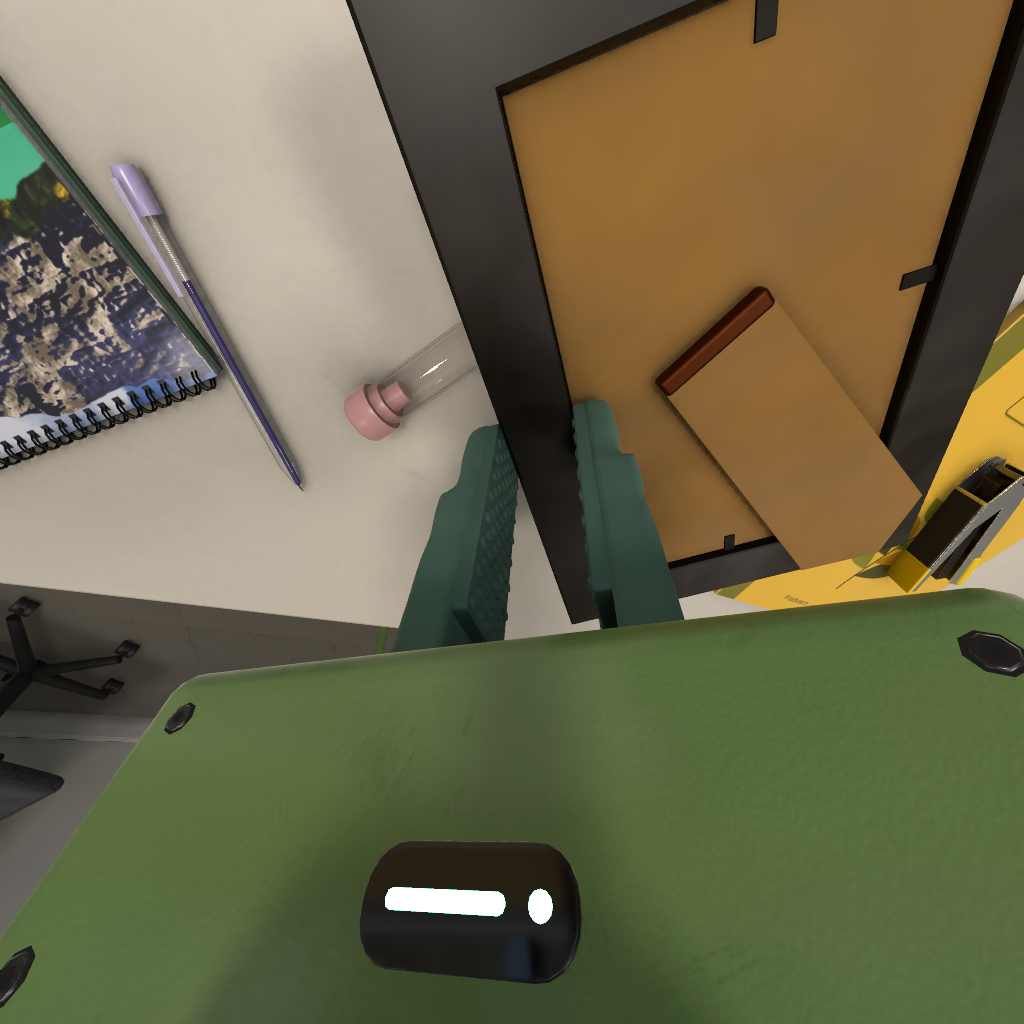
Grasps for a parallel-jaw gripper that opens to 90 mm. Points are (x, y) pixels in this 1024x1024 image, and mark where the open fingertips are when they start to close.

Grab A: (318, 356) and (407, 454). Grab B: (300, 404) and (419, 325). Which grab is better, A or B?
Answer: A

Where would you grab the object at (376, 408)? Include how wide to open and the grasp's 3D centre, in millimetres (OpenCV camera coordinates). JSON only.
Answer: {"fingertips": [[330, 370], [434, 422]], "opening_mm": 52, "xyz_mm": [-61, -55, 195]}

